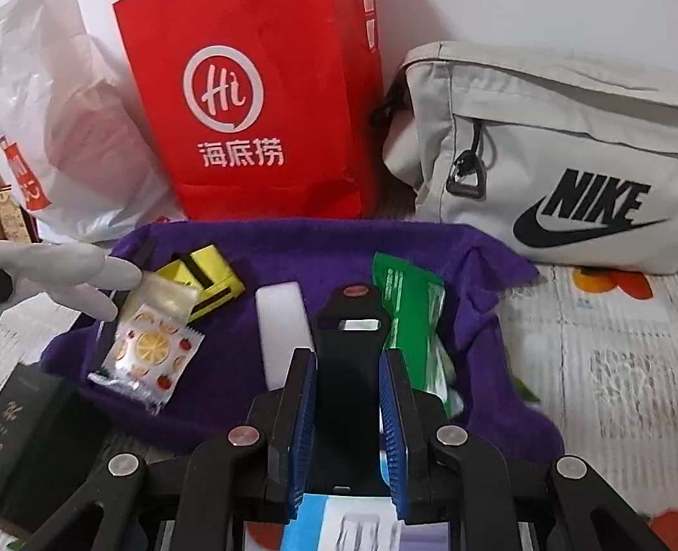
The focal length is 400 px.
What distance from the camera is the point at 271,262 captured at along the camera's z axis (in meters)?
0.36

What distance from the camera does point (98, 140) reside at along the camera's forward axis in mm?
358

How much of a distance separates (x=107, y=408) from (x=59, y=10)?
384mm

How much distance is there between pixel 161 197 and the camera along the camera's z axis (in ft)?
1.43

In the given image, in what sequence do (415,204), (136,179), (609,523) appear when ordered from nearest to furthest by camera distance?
1. (609,523)
2. (415,204)
3. (136,179)

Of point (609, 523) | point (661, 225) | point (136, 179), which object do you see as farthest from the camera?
point (136, 179)

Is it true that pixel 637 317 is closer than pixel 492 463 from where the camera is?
No

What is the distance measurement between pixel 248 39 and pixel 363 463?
0.31 meters

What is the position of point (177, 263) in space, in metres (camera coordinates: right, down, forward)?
(-0.147, -0.010, 0.337)

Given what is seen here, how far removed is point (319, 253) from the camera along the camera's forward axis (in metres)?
0.35

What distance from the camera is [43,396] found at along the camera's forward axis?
20.3 cm

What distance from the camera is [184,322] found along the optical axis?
285 millimetres

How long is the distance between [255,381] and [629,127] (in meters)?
0.35

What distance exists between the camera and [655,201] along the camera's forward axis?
0.790 ft

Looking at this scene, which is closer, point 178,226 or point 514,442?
point 514,442

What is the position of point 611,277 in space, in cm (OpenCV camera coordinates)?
(24.5, 0.4, 29.5)

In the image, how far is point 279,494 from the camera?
0.221 feet

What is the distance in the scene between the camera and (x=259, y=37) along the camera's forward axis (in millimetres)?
271

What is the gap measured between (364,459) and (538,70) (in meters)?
0.28

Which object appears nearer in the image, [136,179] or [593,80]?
[593,80]

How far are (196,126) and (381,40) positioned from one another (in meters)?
0.21

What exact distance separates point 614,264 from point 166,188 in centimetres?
48.6

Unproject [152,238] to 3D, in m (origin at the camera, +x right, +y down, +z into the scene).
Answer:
(-0.196, -0.037, 0.379)
